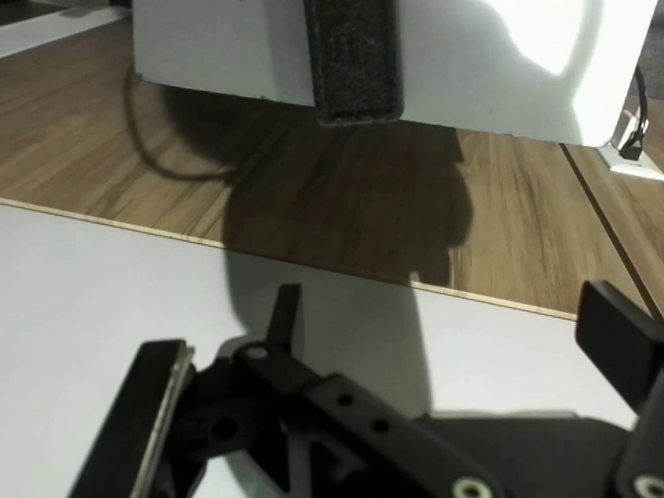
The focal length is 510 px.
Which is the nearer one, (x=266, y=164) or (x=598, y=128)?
(x=598, y=128)

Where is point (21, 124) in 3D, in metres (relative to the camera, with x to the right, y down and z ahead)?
(-0.399, -0.161, 0.671)

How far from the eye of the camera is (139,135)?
2.219 ft

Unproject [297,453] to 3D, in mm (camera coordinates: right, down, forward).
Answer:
(-7, 39, 98)

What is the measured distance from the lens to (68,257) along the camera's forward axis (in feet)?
1.46

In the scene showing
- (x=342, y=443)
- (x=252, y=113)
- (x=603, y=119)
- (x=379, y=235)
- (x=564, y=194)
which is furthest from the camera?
(x=252, y=113)

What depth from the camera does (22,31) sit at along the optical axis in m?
1.03

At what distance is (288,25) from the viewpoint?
309mm

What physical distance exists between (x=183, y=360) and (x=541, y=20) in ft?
0.88

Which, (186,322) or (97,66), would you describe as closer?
(186,322)

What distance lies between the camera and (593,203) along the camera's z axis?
64.0cm

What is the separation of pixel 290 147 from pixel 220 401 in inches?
24.34

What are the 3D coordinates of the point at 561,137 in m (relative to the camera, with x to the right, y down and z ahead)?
(0.134, -0.065, 0.292)

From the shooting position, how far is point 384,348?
1.296 feet

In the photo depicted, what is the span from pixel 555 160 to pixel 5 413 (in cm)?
72.6

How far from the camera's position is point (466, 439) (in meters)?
0.09

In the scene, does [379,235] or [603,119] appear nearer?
[603,119]

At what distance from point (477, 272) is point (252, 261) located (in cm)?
21.6

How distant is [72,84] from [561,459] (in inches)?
35.49

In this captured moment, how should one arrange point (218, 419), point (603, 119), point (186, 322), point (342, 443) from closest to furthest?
1. point (342, 443)
2. point (218, 419)
3. point (603, 119)
4. point (186, 322)

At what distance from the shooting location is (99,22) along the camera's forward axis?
1155 millimetres

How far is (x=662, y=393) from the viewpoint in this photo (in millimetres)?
91

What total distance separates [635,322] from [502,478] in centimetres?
7.2
